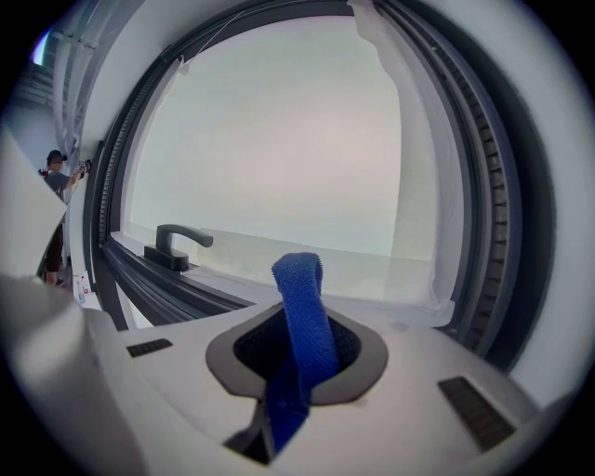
Say which is more distant from the camera: the surface at <387, 151> or the blue cloth at pixel <303, 316>.
the surface at <387, 151>
The surface at <377, 193> — depth?
roughly 13 centimetres
What is the Euclidean distance between the blue cloth at pixel <303, 316> and the surface at <376, 112>?
roughly 22 centimetres
Any idea how far the surface at <417, 228> is from the surface at <387, 151>?
roughly 9 centimetres
I'd like the distance from the camera to the surface at <393, 221>.
roughly 13 centimetres
How far is the surface at <376, 112> from me, looking through this camera?
roughly 13 centimetres
Estimate how far from the lens the surface at <312, 335> is.
roughly 6 centimetres
How far away from the viewer does the surface at <363, 260> sit?
roughly 14 centimetres
